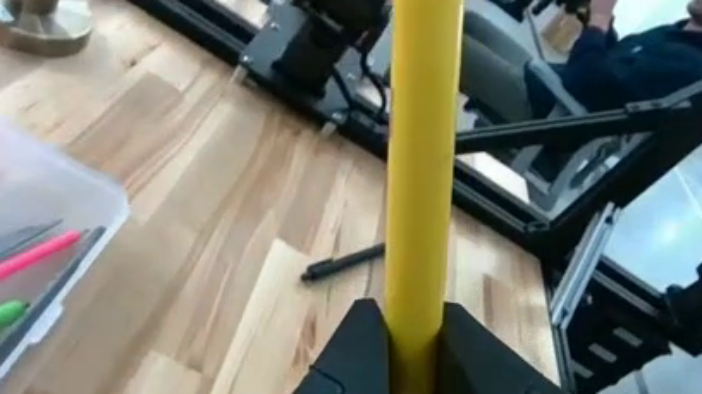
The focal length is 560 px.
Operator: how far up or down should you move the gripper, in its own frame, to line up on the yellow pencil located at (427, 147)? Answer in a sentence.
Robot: The vertical component of the yellow pencil's offset from the gripper axis, in the wrist image, is 4.0 centimetres up.
